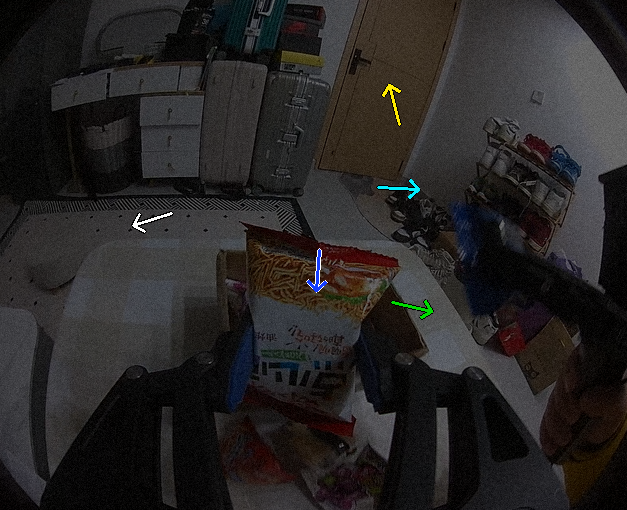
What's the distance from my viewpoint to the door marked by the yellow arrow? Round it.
2.01 metres
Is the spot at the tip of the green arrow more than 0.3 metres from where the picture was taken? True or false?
True
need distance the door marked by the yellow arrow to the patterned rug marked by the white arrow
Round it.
2.60 metres
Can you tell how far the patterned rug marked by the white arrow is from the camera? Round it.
1.19 metres
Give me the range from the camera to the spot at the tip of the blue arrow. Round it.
0.10 metres
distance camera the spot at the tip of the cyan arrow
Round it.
2.68 metres
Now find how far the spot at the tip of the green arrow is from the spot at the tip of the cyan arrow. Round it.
2.55 metres
